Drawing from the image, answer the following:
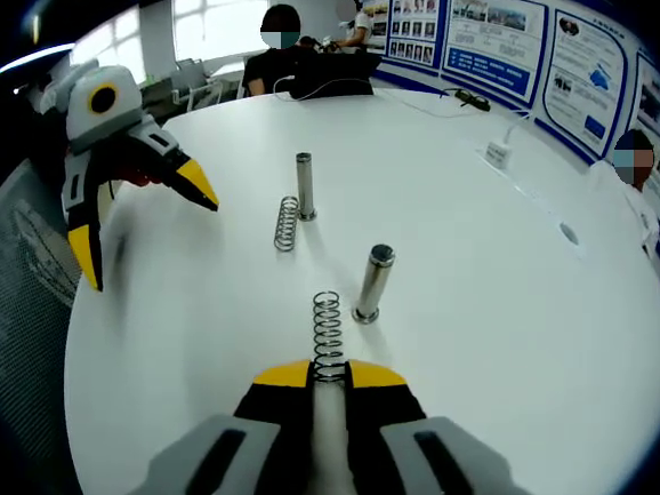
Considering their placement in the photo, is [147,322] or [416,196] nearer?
[147,322]

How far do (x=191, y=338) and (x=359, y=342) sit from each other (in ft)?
0.348

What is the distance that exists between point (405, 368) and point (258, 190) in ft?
0.677

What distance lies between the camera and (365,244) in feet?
0.611

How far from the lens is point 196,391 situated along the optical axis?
0.347 ft

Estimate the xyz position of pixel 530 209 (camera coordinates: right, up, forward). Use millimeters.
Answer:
(268, 51, 237)

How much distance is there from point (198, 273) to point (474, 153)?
16.69 inches

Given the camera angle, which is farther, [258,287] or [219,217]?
[219,217]

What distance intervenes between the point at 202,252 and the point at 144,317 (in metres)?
0.072

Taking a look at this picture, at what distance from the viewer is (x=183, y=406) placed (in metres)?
0.098

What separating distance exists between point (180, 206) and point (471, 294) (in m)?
0.281

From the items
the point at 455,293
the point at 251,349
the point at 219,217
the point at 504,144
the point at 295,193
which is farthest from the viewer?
the point at 504,144

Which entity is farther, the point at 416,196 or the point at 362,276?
the point at 416,196

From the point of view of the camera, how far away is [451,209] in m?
0.222

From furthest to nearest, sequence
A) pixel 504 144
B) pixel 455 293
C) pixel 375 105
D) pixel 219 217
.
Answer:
pixel 375 105 > pixel 504 144 > pixel 219 217 > pixel 455 293

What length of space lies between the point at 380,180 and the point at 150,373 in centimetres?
27.2

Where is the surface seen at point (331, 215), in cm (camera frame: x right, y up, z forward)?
(0.1, 2.8, 20.8)

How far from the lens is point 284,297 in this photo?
0.502 feet

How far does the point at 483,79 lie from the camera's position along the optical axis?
1.512 metres

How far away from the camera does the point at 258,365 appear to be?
4.78 inches

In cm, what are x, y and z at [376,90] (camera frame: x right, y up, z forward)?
(14.1, 47.8, 61.5)

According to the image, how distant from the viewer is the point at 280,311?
0.479 feet

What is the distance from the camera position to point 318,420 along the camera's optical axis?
4.02 inches
